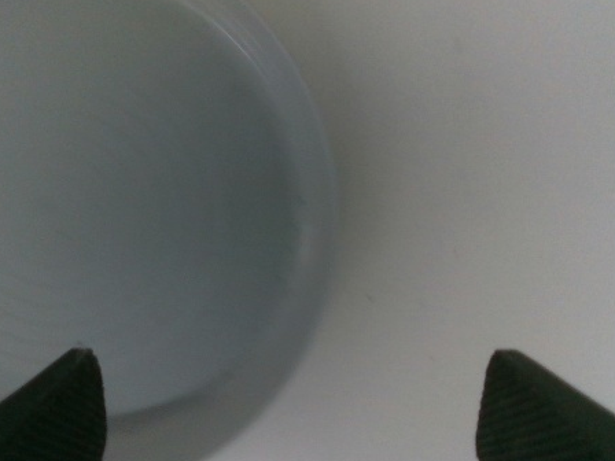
**how far is the point at (x=413, y=261) from the point at (x=353, y=56) in real life
A rough figure will do.**
69 mm

**Estimate the distance from the camera to the point at (x=35, y=13). A rough figure will do.**
192 mm

**How far is it from the point at (x=240, y=222) over to the point at (x=165, y=280)? A rough figure will do.**
32 mm

**the depth at the point at (x=353, y=56)? A rough figure will do.**
199 mm

**Looking at this photo, what's the depth of the point at (x=529, y=273)? A rough figure will do.**
211 mm

